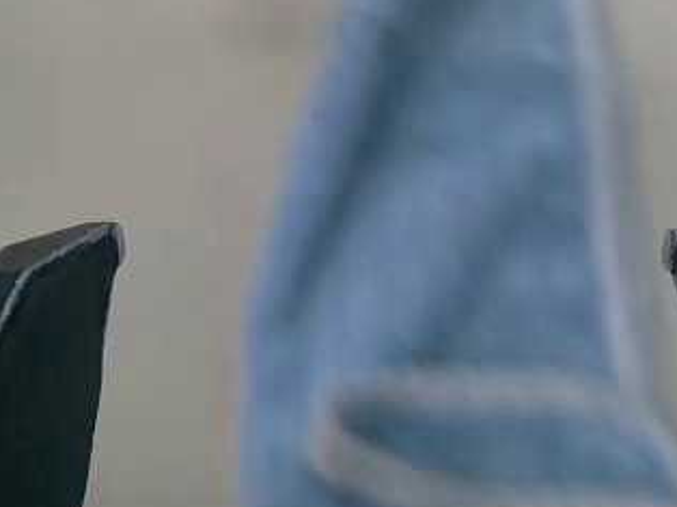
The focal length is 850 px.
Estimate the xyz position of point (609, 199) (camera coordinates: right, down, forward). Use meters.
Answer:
(0.076, -0.016, 0.241)

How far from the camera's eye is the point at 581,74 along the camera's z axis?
10.01 inches

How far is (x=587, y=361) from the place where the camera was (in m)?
0.225

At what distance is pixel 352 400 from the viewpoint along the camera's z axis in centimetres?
21.3

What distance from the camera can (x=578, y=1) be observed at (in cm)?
26.4

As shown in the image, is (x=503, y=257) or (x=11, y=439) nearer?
(x=11, y=439)

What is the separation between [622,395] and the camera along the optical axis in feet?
0.731

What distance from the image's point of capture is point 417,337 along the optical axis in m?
0.220

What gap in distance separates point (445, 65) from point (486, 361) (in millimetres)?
87

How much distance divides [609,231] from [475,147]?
0.043m

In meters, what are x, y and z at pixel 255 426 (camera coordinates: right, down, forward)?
(-0.020, 0.041, 0.209)

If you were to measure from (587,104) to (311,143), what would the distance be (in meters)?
0.084

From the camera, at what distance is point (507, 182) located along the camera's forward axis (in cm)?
23.8

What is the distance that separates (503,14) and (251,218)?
0.103 metres

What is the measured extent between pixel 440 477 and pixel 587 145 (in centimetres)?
10.3

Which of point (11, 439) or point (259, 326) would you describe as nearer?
point (11, 439)

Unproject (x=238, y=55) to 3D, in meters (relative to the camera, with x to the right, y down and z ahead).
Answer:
(-0.029, -0.057, 0.241)

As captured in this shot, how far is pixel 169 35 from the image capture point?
240 millimetres

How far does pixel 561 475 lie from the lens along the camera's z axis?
0.214 m

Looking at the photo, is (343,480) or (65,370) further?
(343,480)

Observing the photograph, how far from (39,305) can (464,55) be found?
0.194 m
